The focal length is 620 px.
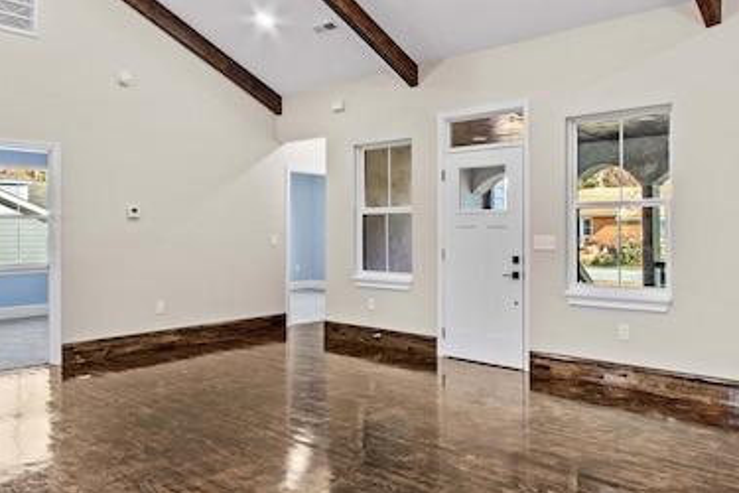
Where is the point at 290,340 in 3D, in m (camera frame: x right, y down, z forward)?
(-0.87, 1.05, 7.18)

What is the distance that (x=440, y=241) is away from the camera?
6.11 meters

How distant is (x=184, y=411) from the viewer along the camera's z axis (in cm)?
451

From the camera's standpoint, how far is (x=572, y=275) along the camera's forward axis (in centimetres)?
518

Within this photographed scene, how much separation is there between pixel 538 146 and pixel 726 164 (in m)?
1.55

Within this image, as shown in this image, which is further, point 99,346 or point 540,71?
point 99,346

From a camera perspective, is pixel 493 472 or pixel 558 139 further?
pixel 558 139

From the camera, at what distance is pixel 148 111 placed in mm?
6760

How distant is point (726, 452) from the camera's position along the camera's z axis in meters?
3.38

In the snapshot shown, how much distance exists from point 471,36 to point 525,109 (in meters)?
0.84

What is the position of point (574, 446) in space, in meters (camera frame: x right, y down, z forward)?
(1.20, 1.16, 3.56)

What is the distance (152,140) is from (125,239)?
108cm

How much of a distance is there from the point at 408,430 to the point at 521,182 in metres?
2.56

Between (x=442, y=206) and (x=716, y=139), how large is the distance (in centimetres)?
255

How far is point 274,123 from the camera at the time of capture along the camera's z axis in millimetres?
7897

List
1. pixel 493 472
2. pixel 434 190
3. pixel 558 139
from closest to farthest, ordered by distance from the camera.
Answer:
pixel 493 472
pixel 558 139
pixel 434 190

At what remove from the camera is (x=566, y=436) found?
3735mm

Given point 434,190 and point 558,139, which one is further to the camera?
point 434,190

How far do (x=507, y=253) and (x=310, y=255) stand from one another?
7.32 m

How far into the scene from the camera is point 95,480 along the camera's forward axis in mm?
3318

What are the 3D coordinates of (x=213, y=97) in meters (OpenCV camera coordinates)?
(-1.77, -1.72, 7.30)

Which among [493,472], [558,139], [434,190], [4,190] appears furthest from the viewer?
[4,190]

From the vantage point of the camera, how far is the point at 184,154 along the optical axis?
278 inches
